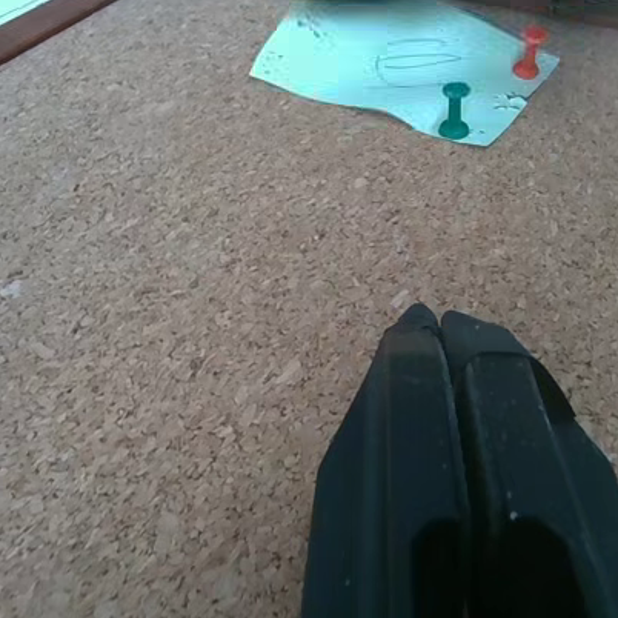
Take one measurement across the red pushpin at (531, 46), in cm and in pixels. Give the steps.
True span ~ 1.4 cm
Endpoints: (524, 77), (537, 26)
Span in the image = sqrt((537 - 524)**2 + (77 - 26)**2) = 53 px
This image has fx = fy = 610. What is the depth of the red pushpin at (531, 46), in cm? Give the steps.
Depth = focal length * true span / span in the image = 610 * 1.4 / 53 = 16.1 cm
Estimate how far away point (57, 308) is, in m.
0.117
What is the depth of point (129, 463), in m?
0.095
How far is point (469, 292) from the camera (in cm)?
11.7
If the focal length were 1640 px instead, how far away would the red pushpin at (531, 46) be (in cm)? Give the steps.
Depth = focal length * true span / span in the image = 1640 * 1.4 / 53 = 43.3 cm
